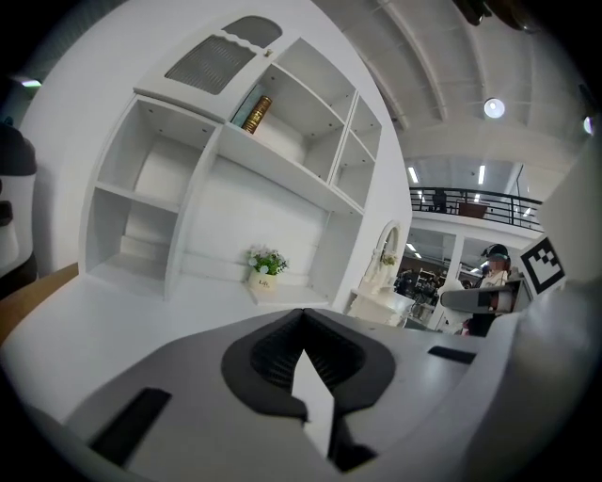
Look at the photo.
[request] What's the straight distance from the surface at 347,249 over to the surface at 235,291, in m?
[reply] 0.562 m
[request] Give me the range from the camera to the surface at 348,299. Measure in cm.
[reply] 128.9 cm
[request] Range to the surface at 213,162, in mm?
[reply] 436 mm
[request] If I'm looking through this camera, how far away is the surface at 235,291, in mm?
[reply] 524 mm
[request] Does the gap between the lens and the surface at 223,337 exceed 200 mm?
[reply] no
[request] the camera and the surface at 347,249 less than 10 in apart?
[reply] no
